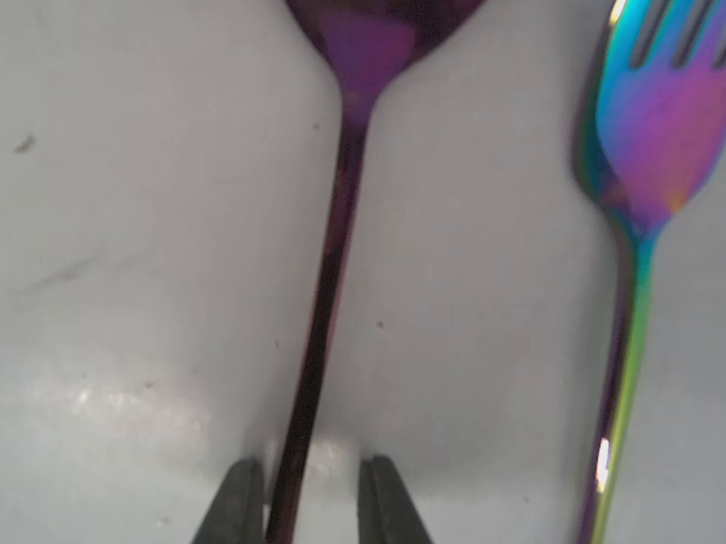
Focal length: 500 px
How much does the wrist need to advance for the fingertips to be even with the rainbow fork?
a: 2.5 centimetres
b: 1.3 centimetres
b
How much lateral travel brings the tool tip in line with the rainbow fork?
a: left 5.3 centimetres
b: right 5.3 centimetres
b
In the wrist cam view, is the rainbow fork up or down from where the gripper points, and by how much?
a: up 7.4 centimetres
b: down 7.4 centimetres
a
